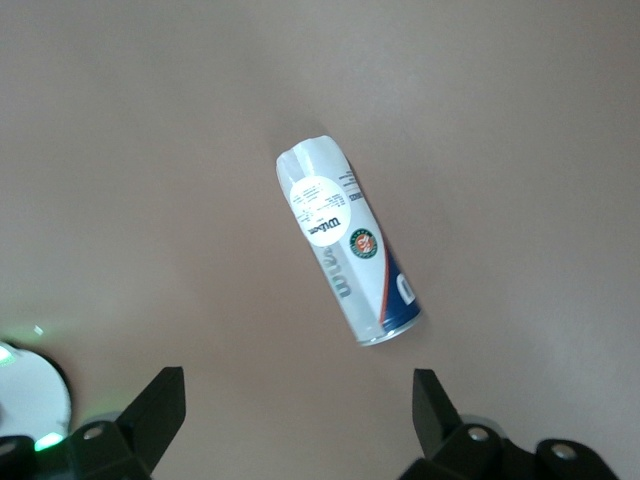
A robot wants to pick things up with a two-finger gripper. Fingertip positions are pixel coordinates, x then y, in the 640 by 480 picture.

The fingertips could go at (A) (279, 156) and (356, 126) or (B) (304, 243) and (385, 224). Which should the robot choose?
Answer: B

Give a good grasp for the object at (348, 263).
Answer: [[311, 257], [386, 221]]

